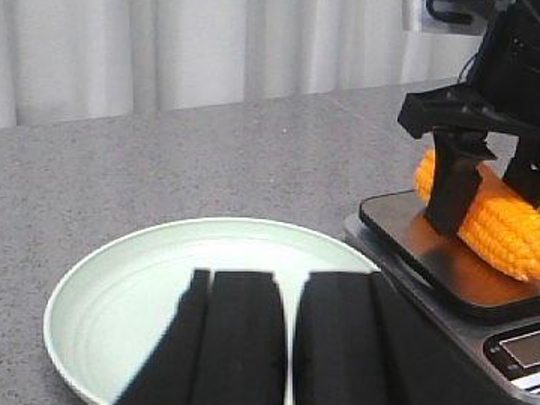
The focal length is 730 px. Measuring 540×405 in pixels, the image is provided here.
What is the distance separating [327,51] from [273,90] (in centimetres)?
7.7

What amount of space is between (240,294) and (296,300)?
0.357 meters

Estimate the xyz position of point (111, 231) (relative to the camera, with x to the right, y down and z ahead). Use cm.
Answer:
(-11.5, 2.1, 54.5)

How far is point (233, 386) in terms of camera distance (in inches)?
3.43

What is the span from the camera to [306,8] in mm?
815

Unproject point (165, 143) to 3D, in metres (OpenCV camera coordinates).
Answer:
(-0.099, -0.056, 0.699)

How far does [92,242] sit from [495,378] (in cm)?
28.9

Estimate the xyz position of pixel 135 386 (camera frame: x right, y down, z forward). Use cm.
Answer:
(-1.5, 2.1, 8.6)

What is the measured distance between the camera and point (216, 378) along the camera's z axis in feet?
0.289

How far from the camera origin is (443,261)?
0.460 m

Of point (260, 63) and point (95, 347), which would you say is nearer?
point (95, 347)

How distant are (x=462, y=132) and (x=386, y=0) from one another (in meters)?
0.459

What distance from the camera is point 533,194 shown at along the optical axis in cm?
44.3

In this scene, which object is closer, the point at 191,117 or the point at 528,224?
the point at 528,224

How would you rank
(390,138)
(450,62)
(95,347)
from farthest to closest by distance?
(450,62) → (390,138) → (95,347)

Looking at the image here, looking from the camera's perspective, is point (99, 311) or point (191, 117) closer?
point (99, 311)

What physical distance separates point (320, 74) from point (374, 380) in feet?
2.555

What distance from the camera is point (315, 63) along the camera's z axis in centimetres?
84.2

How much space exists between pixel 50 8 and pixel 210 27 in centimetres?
16.2

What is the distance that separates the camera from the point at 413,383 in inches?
3.26

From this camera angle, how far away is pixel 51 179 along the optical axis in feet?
2.039

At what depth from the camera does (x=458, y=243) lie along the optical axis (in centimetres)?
47.8

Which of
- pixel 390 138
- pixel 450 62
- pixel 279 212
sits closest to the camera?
pixel 279 212
